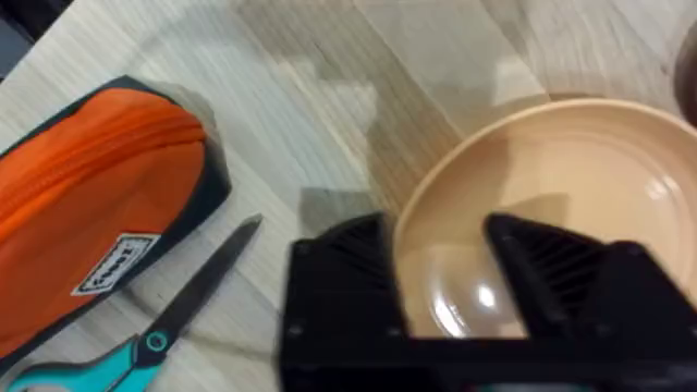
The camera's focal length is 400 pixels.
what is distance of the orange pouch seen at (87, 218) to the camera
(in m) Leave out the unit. 0.144
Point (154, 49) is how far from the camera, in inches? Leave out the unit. 8.0
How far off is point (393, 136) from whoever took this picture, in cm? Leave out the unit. 21.0
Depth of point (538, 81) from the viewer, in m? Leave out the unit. 0.203
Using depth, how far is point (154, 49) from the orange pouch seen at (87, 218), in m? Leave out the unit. 0.103
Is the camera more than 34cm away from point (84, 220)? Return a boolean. false
